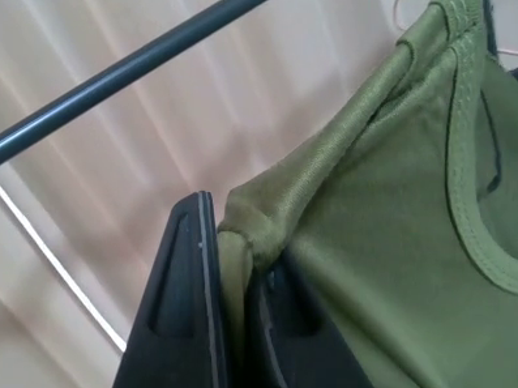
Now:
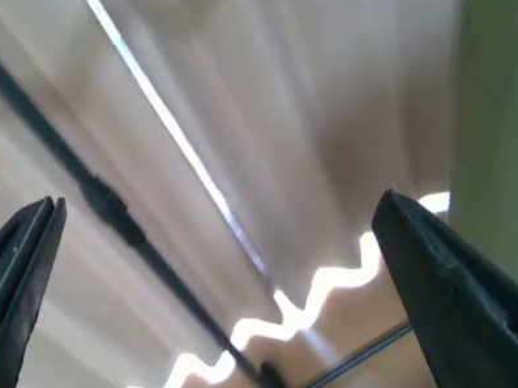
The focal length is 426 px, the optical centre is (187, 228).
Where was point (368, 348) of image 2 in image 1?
out of view
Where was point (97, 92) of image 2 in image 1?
[37, 326]
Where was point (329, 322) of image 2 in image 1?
out of view
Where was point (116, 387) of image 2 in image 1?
out of view
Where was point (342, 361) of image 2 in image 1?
out of view
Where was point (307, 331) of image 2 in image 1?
out of view
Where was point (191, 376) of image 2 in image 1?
out of view
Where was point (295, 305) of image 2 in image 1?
out of view
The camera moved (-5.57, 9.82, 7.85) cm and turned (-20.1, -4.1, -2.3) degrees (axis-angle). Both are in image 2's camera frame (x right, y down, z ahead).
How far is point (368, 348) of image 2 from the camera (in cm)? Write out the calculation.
In image 1: out of view, so can't triangulate
Depth ≈ 99.5 cm
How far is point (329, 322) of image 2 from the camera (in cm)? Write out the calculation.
In image 1: out of view, so can't triangulate
Depth ≈ 107.2 cm
